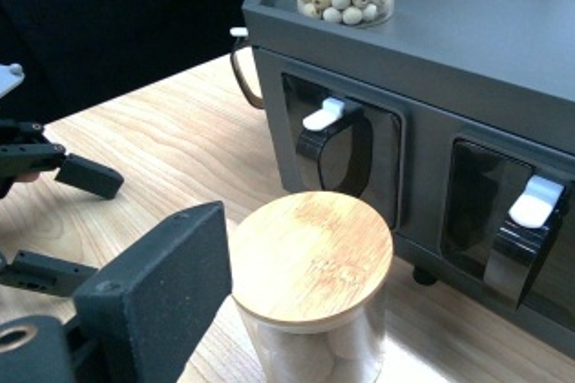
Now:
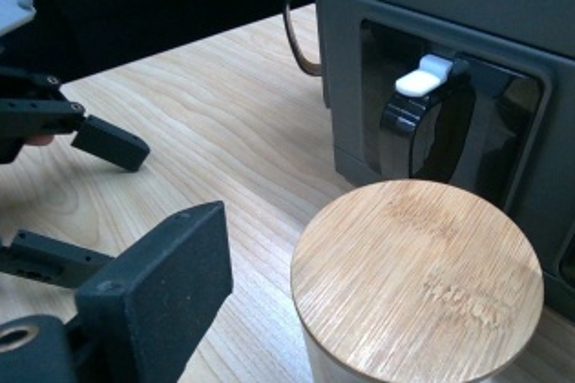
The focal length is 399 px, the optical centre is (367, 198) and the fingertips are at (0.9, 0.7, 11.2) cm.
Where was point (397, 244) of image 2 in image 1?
[298, 236]
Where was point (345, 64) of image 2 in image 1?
[276, 105]
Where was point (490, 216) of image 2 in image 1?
[365, 213]
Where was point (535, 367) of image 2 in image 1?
[431, 333]
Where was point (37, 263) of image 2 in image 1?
[35, 276]
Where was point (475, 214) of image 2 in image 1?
[355, 212]
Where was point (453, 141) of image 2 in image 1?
[357, 161]
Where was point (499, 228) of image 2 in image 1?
[370, 221]
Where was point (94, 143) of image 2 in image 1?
[74, 177]
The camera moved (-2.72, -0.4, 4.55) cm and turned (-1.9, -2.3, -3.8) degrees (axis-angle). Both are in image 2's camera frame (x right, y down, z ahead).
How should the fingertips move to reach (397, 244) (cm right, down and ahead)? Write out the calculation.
Same point in image 1: (298, 236)
Lens distortion: small
Without the rotation = (298, 236) rotated by (1.9, 2.3, 3.8) degrees = (313, 218)
Parallax in x = 313 - 397 = -84 px
Pixels from centre = 313 - 367 = -54 px
Depth = (focal length * move right - pixels from centre * move ahead) / parallax = (399 * (-2.72) - (-54) * 4.55) / (-84) = (-1085.28 - (-245.7)) / (-84) = -839.58 / (-84) = 10.0 cm
Right of the camera = (x - centre x) * depth / focal length = (397 - 367) * 10.0 / 399 = 0.8 cm
Down from the camera = (y - centre y) * depth / focal length = (244 - 198) * 10.0 / 399 = 1.2 cm
From the fingertips = (right, down, depth) - fingertips = (0.8, 1.2, 10.0) - (0.9, 0.7, 11.2) = (-0.1, 0.5, -1.2) cm
Between the fingers? yes
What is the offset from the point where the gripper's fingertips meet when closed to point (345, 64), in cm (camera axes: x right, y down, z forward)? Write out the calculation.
Same point in image 1: (276, 105)
Lens distortion: small
Without the rotation = (276, 105) rotated by (1.9, 2.3, 3.8) degrees = (299, 86)
Parallax in x = 299 - 345 = -46 px
Pixels from centre = 299 - 367 = -68 px
Depth = (focal length * move right - pixels from centre * move ahead) / parallax = (399 * (-2.72) - (-68) * 4.55) / (-46) = (-1085.28 - (-309.4)) / (-46) = -775.88 / (-46) = 16.9 cm
Right of the camera = (x - centre x) * depth / focal length = (345 - 367) * 16.9 / 399 = -0.9 cm
Down from the camera = (y - centre y) * depth / focal length = (64 - 198) * 16.9 / 399 = -5.7 cm
From the fingertips = (right, down, depth) - fingertips = (-0.9, -5.7, 16.9) - (0.9, 0.7, 11.2) = (-1.8, -6.4, 5.7) cm
Between the fingers? no
